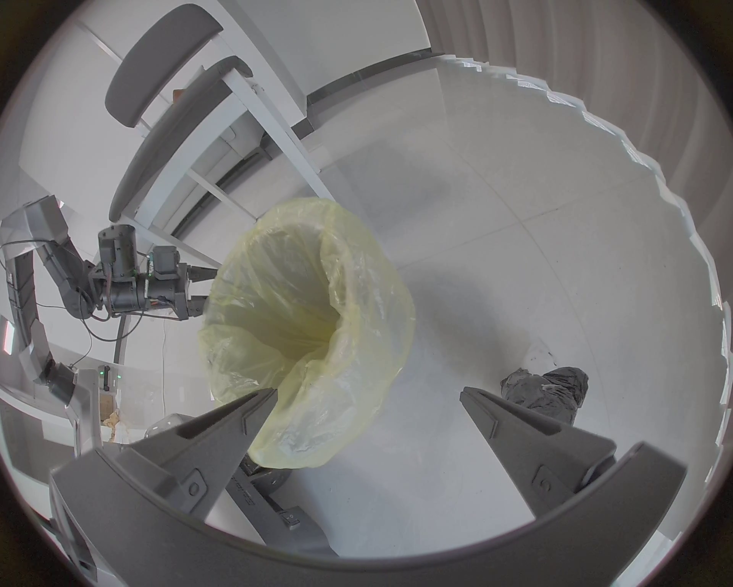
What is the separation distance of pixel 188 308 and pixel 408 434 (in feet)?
1.34

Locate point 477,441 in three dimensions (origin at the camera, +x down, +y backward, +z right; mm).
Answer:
(241, -252, 183)

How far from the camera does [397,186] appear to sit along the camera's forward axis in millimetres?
503

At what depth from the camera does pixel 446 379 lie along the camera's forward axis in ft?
1.01

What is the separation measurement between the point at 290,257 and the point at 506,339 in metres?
0.36

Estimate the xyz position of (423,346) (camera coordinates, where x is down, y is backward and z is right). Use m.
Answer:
(0.094, -0.344, 0.104)

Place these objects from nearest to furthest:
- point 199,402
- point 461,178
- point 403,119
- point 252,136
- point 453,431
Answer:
point 453,431
point 461,178
point 199,402
point 403,119
point 252,136

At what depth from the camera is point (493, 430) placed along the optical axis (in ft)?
0.20

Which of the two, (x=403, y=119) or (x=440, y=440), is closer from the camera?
(x=440, y=440)

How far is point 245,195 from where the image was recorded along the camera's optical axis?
93.1 centimetres

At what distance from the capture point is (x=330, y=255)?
0.16 m

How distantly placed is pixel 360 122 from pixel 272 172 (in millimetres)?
517

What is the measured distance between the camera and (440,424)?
28.5 cm

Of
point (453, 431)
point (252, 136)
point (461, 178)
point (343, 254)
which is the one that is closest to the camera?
point (343, 254)

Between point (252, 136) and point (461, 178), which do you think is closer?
point (461, 178)

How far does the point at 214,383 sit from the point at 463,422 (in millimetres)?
356

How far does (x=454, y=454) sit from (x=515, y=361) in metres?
0.19

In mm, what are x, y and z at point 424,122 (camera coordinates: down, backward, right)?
(-648, -583, 221)

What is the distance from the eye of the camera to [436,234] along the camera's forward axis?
0.41 meters

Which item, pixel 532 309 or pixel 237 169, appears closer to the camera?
pixel 532 309

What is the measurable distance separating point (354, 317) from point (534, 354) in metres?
0.33

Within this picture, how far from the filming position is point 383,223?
47.6cm

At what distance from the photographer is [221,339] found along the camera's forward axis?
0.640ft
